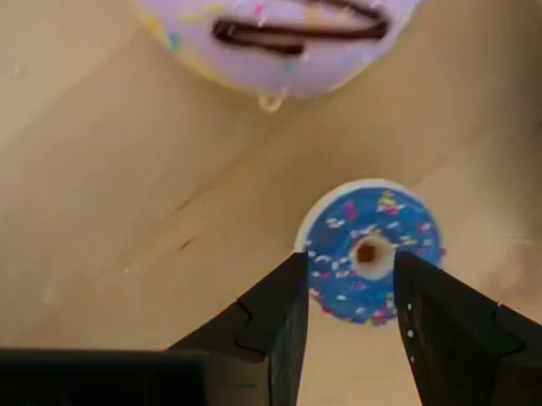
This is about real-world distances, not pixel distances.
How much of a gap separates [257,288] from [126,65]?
0.082 meters

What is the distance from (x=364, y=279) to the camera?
0.365ft

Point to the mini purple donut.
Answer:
[286,49]

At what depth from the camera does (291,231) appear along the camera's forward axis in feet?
0.467

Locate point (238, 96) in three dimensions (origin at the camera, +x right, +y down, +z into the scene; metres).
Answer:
(-0.010, -0.034, 0.128)

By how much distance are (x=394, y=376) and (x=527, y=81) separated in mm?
127

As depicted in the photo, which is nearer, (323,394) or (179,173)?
(179,173)

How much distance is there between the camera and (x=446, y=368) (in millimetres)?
70

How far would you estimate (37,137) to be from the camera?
124 millimetres

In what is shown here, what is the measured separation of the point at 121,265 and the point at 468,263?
12.9 centimetres

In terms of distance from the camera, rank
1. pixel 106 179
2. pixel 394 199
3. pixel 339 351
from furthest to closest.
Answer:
pixel 339 351, pixel 106 179, pixel 394 199

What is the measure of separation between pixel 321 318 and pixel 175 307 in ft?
0.178

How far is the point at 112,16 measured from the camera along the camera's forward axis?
11.8 centimetres

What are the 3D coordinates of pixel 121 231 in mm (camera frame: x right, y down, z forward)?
(-49, 9, 135)

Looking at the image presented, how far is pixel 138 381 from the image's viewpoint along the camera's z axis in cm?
3.6

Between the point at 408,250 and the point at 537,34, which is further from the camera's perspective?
the point at 537,34

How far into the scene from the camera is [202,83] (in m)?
0.126

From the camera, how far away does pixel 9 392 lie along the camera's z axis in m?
0.037
